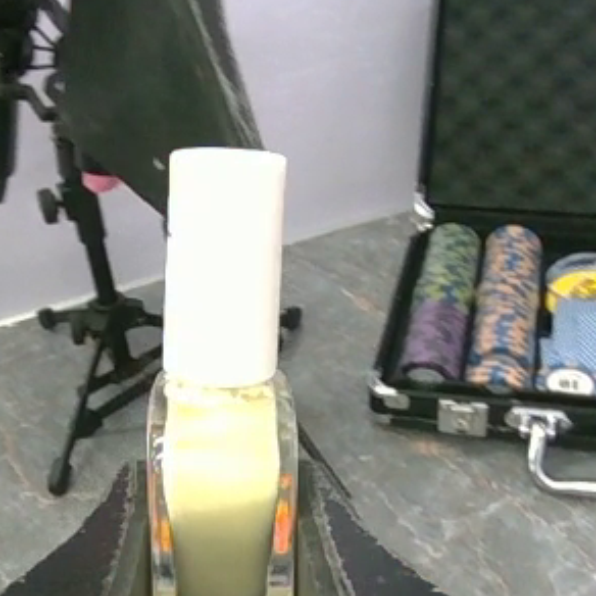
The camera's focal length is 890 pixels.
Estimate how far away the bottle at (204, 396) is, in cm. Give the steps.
Physical size ≈ 2.0 cm
Opposite edges: (152, 396), (290, 396)
Size in pixels = 290 − 152 = 138 px
Depth = focal length × physical size ÷ size in pixels = 890 × 2.0 ÷ 138 = 12.9 cm
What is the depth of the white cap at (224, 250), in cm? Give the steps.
Physical size ≈ 3.1 cm
Opposite edges: (219, 387), (228, 150)
Size in pixels = √((228 − 219)² + (387 − 150)²) = 237 px
Depth = focal length × physical size ÷ size in pixels = 890 × 3.1 ÷ 237 = 11.6 cm
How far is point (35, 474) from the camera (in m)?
0.566
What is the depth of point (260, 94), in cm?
75.4
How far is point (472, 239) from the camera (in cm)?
65.2
